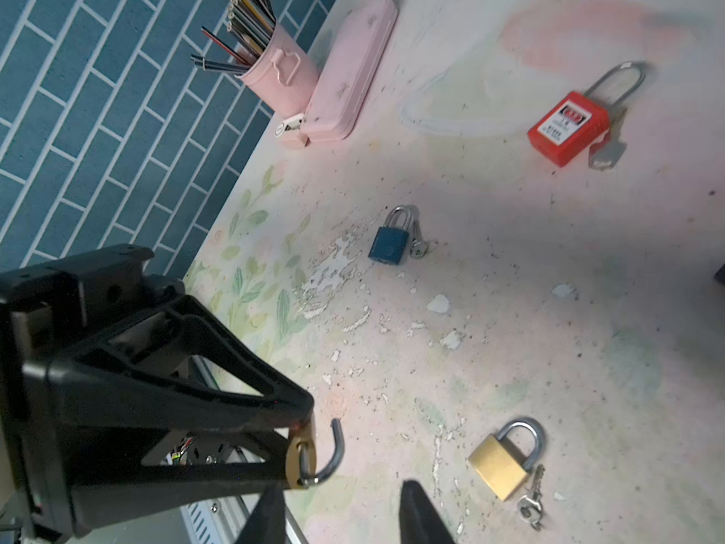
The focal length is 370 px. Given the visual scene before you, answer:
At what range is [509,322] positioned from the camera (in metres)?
0.315

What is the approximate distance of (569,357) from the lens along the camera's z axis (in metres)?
0.282

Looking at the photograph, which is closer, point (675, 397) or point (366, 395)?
point (675, 397)

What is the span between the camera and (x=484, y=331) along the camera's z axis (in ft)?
1.062

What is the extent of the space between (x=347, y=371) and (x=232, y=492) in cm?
26.4

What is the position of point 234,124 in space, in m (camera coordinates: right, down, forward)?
(-0.247, -0.262, 0.709)

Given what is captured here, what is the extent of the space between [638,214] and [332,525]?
35.1 cm

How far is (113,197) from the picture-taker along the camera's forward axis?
2.022 feet

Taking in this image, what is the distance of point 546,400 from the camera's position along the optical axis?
0.281 metres

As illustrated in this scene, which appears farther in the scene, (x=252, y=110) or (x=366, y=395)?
(x=252, y=110)

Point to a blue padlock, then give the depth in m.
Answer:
(392, 242), 0.398 m

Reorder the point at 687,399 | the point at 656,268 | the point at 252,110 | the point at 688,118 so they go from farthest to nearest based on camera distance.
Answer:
the point at 252,110 > the point at 688,118 > the point at 656,268 > the point at 687,399

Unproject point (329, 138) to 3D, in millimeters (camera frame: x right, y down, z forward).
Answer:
(-48, -177, 540)

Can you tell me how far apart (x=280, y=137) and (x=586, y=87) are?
1.342 ft

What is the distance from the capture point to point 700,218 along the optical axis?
26.9 cm

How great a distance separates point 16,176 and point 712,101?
0.800m

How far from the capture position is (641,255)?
281 millimetres

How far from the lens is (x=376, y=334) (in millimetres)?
385
